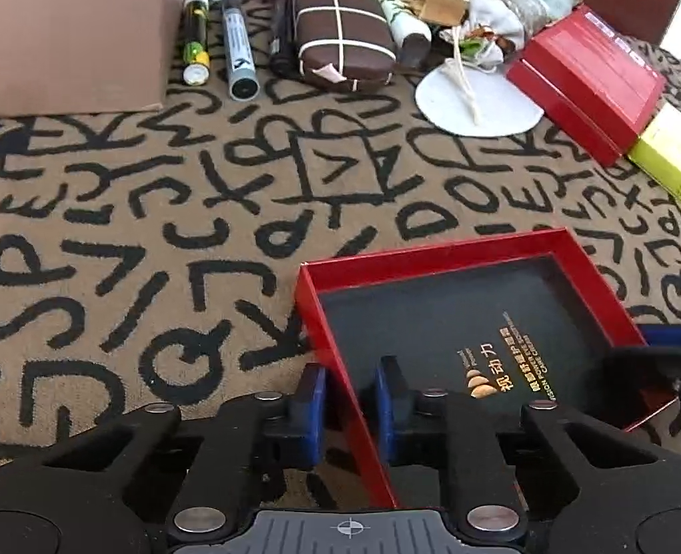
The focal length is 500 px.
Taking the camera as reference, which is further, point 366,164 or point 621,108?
point 621,108

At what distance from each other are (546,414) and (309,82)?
251 millimetres

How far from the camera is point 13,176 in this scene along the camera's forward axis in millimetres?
200

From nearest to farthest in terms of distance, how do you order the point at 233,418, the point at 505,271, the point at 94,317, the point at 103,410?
the point at 233,418, the point at 103,410, the point at 94,317, the point at 505,271

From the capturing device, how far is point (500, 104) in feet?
1.033

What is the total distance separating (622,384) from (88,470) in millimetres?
195

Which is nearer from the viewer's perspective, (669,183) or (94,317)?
(94,317)

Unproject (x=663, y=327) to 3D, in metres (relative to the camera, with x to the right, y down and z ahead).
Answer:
(0.143, 0.024, 0.186)

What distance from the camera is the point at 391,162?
0.255 m

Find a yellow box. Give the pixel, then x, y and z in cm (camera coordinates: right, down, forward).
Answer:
(672,157), at (25.0, -8.7, 30.6)

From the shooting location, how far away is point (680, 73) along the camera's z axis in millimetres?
502

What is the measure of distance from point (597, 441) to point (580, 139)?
0.969ft

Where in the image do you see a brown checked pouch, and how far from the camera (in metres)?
(339, 29), 0.280 metres

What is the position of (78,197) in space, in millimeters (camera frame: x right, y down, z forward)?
(-118, -35, 199)

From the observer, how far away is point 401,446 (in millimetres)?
100

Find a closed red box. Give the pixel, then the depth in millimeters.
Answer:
(585, 81), 291 millimeters

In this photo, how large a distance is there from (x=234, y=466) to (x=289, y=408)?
31mm

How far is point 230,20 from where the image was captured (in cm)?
29.6

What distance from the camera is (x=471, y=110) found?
0.303 metres

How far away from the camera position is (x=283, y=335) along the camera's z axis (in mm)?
179
